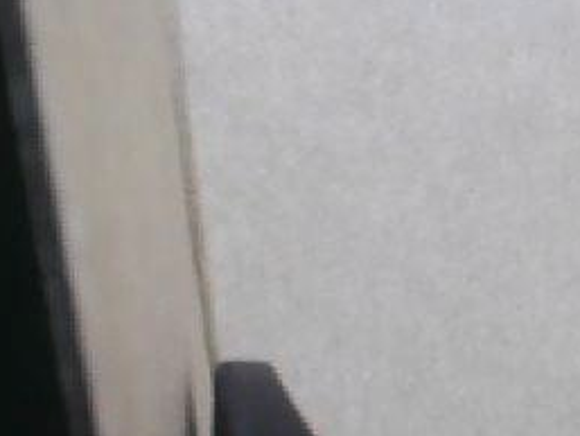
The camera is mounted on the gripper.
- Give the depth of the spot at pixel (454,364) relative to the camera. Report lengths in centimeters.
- About 20.6 cm
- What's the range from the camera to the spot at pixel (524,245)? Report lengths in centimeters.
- About 21.1 cm
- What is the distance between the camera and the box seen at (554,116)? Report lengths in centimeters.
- About 20.9 cm
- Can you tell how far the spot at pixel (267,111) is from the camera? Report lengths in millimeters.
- About 168 mm
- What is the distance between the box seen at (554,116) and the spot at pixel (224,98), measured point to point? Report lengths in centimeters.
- About 7.3 cm
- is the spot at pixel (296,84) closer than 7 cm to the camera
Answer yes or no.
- No
